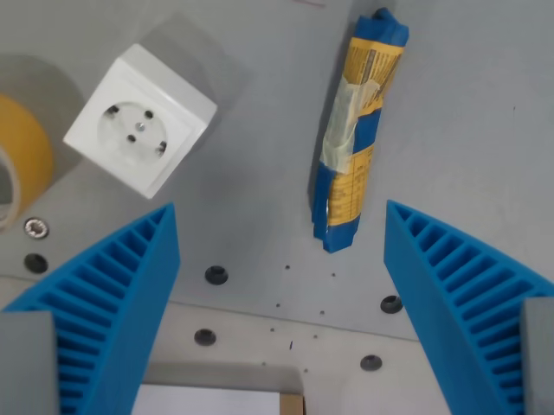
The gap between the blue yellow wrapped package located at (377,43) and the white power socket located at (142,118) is 7 centimeters.
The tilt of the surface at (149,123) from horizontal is 26°.
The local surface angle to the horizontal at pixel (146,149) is 49°.
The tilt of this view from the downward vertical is 25°.
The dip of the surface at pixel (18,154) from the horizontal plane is 88°.
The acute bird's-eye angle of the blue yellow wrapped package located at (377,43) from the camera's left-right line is 81°.
